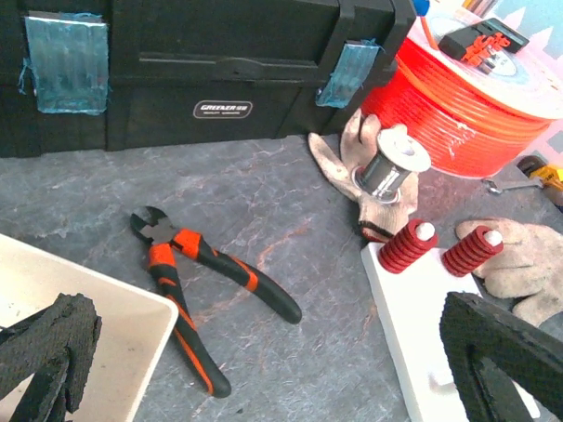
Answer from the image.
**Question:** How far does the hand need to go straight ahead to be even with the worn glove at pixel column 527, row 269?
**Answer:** roughly 26.0 centimeters

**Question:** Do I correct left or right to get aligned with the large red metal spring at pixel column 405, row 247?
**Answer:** right

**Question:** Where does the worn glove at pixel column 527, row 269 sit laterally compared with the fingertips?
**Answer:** 28.2 centimeters to the right

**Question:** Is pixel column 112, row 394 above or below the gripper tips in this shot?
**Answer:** below

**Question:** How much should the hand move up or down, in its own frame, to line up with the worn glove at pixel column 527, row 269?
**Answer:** 16.7 centimeters down

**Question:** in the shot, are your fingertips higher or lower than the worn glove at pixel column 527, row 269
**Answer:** lower

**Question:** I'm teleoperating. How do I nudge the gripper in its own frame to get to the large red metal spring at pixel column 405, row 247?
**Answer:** 11.6 centimeters to the right / 10.3 centimeters down / 20.3 centimeters forward

